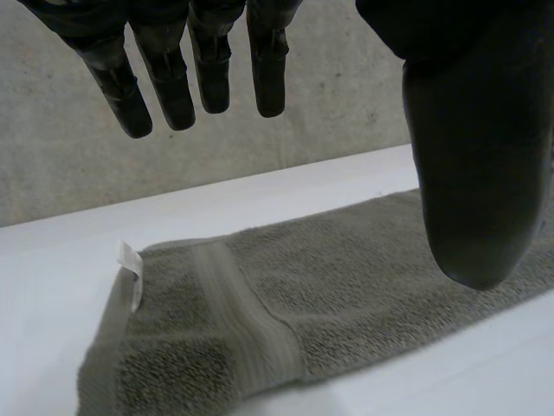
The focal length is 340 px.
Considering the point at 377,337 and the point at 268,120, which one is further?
the point at 268,120

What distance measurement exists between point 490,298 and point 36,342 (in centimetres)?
36.7

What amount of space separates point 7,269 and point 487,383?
1.556 feet

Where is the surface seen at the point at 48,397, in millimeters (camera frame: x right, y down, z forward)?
(-152, 123, 223)

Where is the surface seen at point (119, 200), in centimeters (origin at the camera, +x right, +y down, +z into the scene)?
(-28.5, -1.9, 61.1)

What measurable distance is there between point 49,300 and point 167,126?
14.47 inches

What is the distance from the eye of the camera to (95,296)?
1.062 feet

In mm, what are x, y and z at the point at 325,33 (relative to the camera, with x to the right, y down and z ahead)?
(93, -342, 650)

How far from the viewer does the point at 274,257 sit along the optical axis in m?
0.361

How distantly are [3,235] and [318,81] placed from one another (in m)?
0.605

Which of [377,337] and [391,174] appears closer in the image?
[377,337]

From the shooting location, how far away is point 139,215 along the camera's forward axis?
21.35 inches

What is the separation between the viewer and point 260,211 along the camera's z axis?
1.640 ft

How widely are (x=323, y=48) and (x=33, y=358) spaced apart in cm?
64.7

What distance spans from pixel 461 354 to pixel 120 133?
578mm

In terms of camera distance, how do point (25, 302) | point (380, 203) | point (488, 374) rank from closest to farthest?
point (488, 374)
point (25, 302)
point (380, 203)

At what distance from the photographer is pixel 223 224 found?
0.471 m

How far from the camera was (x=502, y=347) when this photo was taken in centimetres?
23.5

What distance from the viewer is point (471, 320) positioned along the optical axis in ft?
0.844

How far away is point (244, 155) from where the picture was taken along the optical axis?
26.22 inches

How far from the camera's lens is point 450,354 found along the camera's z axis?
0.759 ft

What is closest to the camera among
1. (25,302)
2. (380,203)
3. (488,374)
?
(488,374)

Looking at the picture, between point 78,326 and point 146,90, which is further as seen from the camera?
point 146,90
